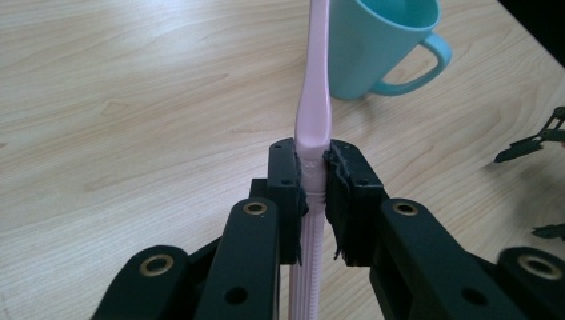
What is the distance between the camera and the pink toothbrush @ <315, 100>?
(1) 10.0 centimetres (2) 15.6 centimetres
(1) 10.0 centimetres
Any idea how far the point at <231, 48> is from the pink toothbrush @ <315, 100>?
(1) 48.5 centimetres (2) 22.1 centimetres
(2) 22.1 centimetres
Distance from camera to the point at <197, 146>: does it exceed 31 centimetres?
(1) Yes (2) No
(2) No
